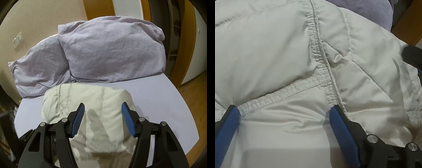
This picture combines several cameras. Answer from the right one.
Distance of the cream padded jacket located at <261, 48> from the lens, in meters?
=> 0.110
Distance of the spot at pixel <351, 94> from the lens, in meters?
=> 0.127
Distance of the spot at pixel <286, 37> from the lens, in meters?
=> 0.116
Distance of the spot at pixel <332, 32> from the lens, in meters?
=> 0.136
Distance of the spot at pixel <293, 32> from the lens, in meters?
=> 0.120
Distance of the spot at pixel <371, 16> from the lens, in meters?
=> 0.437
